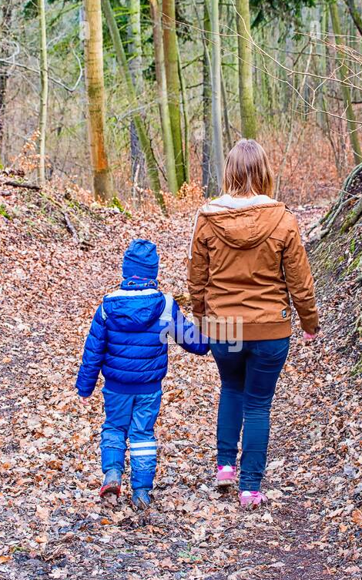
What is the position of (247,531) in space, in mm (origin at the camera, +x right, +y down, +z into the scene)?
(441, 1598, 5797)

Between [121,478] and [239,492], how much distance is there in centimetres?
86

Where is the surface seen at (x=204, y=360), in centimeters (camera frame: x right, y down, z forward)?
(28, 83, 1047)

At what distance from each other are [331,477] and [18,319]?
6.65 m

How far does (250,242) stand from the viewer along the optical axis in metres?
5.88

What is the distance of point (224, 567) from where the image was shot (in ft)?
17.4

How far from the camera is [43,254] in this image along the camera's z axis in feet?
51.3

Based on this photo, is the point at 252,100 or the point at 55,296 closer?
the point at 55,296

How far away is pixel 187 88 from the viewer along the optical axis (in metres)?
28.0

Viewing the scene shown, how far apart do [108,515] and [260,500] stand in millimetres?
1074

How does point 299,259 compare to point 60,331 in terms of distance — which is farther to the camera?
point 60,331

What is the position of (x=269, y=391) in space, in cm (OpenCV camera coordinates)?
(61, 71, 615)

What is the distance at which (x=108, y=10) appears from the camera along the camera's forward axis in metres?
23.9

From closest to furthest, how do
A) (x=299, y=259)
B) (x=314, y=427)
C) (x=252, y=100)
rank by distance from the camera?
1. (x=299, y=259)
2. (x=314, y=427)
3. (x=252, y=100)

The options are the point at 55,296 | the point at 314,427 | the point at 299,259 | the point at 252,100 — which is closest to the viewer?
the point at 299,259

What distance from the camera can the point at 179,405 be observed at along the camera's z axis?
861cm

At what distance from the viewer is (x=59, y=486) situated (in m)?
6.63

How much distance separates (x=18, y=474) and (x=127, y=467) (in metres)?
0.85

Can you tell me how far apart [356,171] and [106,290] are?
4.87 m

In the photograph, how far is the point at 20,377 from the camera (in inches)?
384

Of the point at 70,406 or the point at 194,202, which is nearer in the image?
the point at 70,406

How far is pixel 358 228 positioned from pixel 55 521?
5.56m
